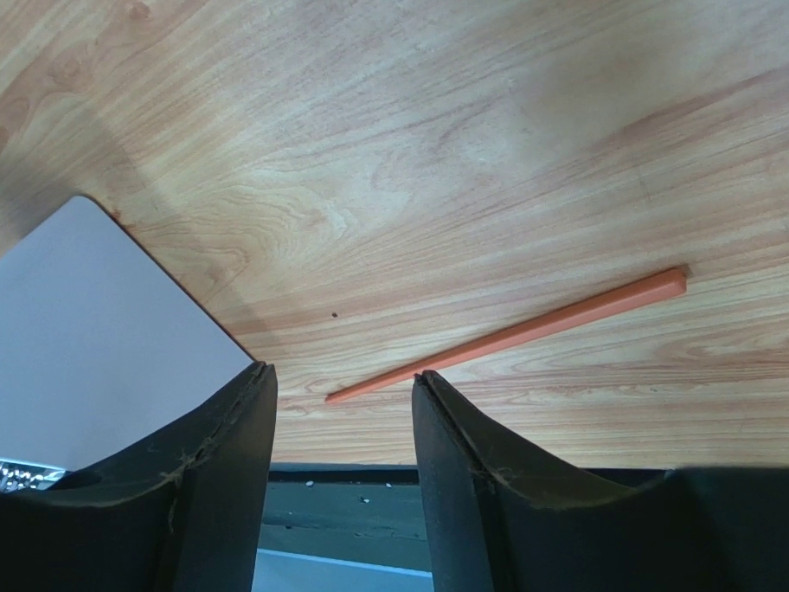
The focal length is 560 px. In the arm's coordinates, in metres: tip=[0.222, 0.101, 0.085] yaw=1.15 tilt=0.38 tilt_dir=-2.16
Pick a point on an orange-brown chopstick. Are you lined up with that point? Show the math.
Orange-brown chopstick: at (661, 286)
Going straight down, the gripper lands at: (422, 213)
Offset right in the picture ~ 0.080 m
Offset up in the picture ~ -0.003 m
Picture right, in the arm's axes = (cos(yaw), sin(yaw)) = (cos(1.15), sin(1.15)) = (0.408, 0.913)
Picture up, in the arm's axes = (-sin(yaw), cos(yaw)) = (-0.913, 0.408)
Move = offset right * picture right + offset up * picture up = 0.080 * (0.408, 0.913) + (-0.003) * (-0.913, 0.408) = (0.035, 0.072) m
New position = tip + move = (0.222, 0.101) + (0.035, 0.072) = (0.257, 0.173) m
Length of the move = sqrt(0.035**2 + 0.072**2) = 0.080 m
Lined up (within 0.02 m)? 0.080 >= 0.02, so no
